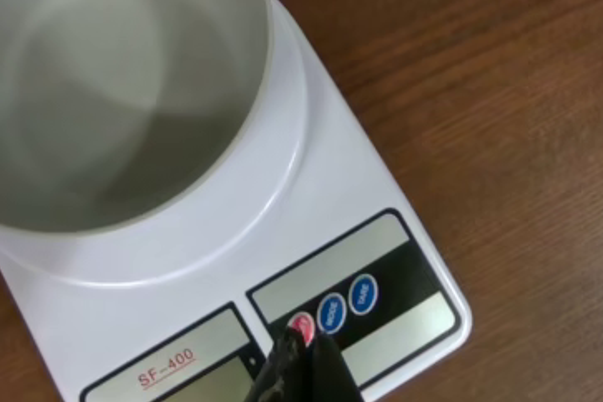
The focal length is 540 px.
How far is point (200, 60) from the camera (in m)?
0.20
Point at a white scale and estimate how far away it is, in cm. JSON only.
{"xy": [158, 299], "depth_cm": 20.8}
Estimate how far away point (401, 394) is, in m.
0.22
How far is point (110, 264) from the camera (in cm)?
19.4
